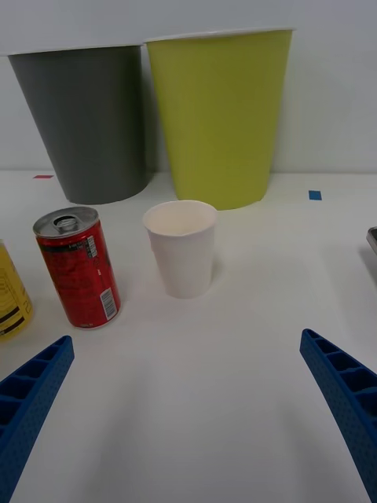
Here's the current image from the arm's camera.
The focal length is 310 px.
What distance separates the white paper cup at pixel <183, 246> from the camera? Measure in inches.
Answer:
approximately 10.7 in
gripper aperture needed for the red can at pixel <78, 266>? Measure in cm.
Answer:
approximately 5.0 cm
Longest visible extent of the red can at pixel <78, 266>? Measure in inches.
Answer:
approximately 4.4 in
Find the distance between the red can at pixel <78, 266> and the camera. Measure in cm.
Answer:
approximately 24.7 cm
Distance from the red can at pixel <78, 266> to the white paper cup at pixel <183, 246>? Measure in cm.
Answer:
approximately 8.9 cm
